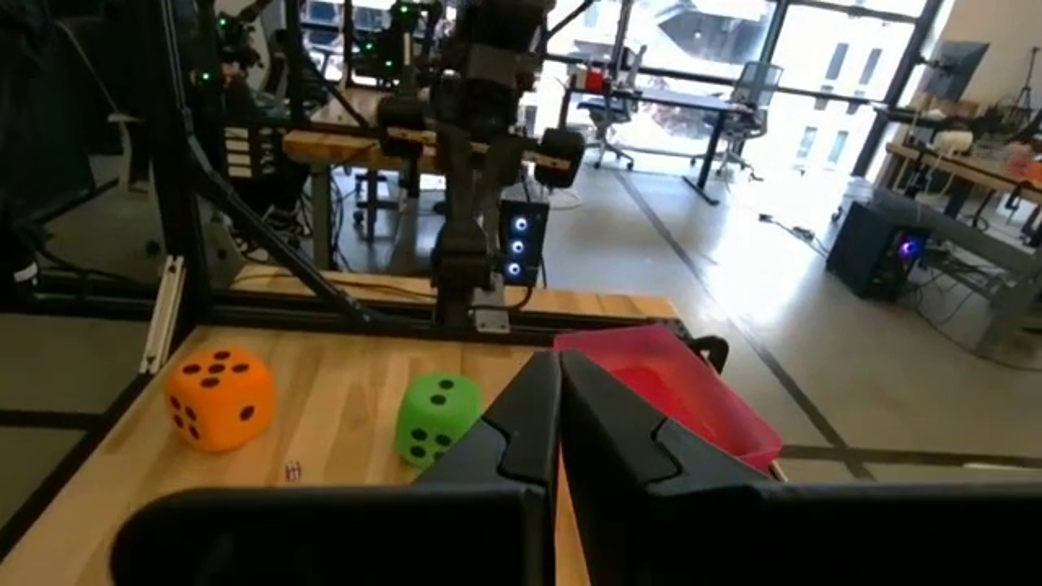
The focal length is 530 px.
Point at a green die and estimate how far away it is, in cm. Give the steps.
Position in the image: (440, 412)
Opposite edges: (396, 449), (465, 380)
Apparent span = √((465 - 396)² + (449 - 380)²) = 98 px
Real span ≈ 10.3 cm
Distance = focal length · real span / apparent span = 530 · 10.3 / 98 = 55.7 cm
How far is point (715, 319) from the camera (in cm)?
272.5
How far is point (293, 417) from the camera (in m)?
0.613
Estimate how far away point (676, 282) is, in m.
3.061
